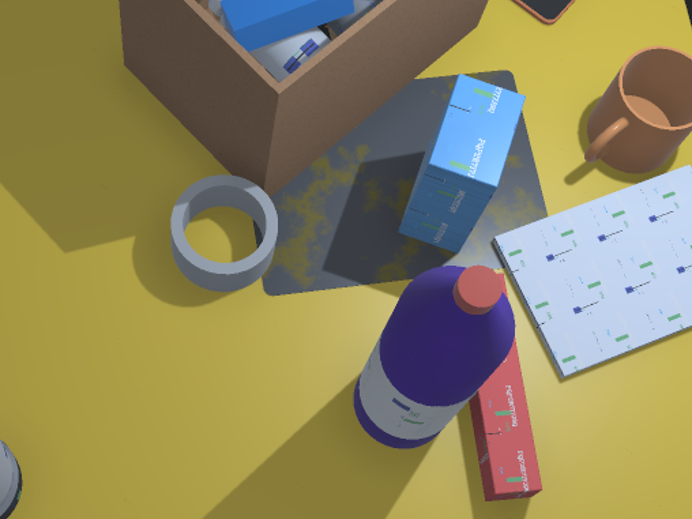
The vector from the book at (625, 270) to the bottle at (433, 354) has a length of 37 cm.
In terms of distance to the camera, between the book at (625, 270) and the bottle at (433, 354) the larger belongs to the book.
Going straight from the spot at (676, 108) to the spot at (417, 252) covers 30 cm.
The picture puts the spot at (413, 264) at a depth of 117 cm.
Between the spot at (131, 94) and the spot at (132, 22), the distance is 10 cm.
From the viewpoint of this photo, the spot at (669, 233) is 120 cm away.
